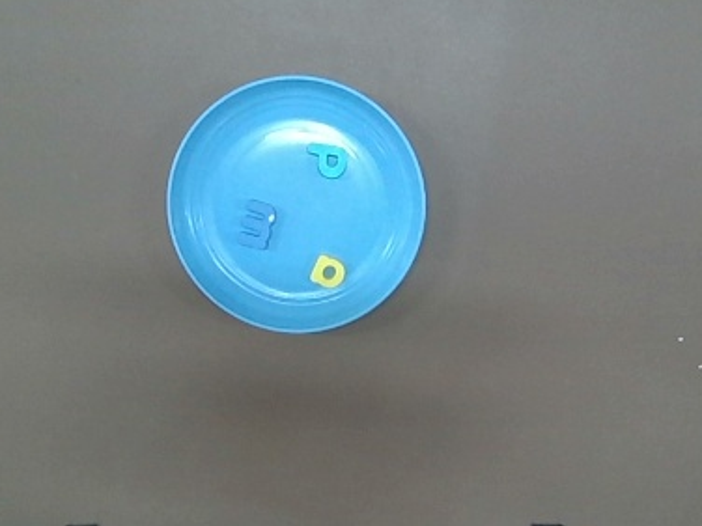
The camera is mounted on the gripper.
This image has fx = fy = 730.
What's the distance to point [437, 357] from the camera position? Answer: 60.2 cm.
Depth of point [536, 370] from the viewer? Answer: 60.4 cm.
depth of point [419, 245] Answer: 55.9 cm.
